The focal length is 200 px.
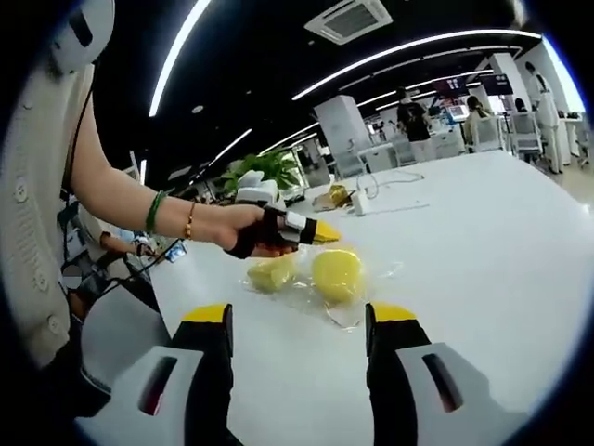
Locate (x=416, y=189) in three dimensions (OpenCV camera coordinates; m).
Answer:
(0.398, -0.105, 0.568)

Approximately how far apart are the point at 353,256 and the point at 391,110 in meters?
6.052

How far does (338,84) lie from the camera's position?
4114mm

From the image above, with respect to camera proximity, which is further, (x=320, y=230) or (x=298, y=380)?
(x=320, y=230)

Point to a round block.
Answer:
[336, 273]

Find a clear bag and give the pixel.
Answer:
(357,284)

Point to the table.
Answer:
[483, 251]

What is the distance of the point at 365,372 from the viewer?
5.78 inches

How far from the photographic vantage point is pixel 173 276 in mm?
716

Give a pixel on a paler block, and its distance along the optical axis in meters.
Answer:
(272,273), 0.356 meters

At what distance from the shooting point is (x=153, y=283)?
72.7cm

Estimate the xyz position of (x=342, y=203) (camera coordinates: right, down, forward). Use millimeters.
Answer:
(163, -61, 716)

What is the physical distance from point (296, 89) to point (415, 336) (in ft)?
15.508

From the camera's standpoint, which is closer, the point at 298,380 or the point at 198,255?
the point at 298,380

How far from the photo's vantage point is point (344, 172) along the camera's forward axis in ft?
11.479

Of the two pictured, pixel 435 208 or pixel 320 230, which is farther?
pixel 435 208

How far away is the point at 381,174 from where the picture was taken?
991mm

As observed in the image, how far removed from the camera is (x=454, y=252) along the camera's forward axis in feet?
0.783

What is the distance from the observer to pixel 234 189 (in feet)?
3.019

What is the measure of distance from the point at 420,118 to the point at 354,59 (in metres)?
2.071

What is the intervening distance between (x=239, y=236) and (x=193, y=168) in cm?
570.0
